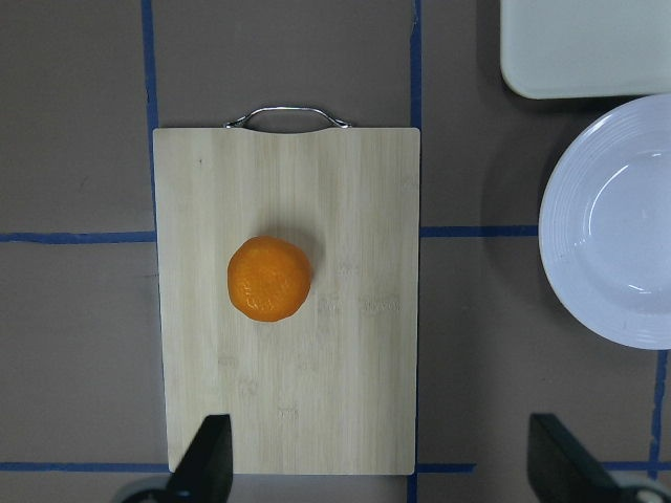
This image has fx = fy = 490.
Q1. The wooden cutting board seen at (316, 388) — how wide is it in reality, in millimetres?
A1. 241 mm

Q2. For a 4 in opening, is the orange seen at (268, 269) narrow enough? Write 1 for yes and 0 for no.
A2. 1

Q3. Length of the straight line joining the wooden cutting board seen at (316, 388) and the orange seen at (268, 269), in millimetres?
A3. 144 mm

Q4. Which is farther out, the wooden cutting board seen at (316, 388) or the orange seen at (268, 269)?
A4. The wooden cutting board

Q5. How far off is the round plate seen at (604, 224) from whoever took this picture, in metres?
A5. 0.443 m

